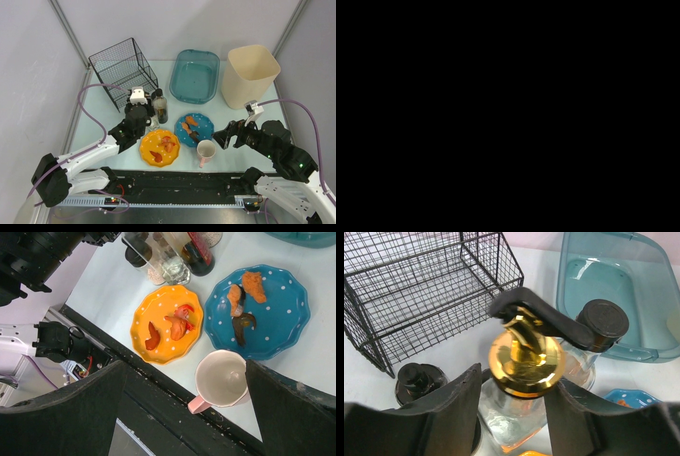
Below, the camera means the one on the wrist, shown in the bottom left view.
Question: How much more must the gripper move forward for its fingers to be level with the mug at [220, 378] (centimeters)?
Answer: Around 10.6 cm

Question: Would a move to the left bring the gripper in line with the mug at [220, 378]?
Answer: Nope

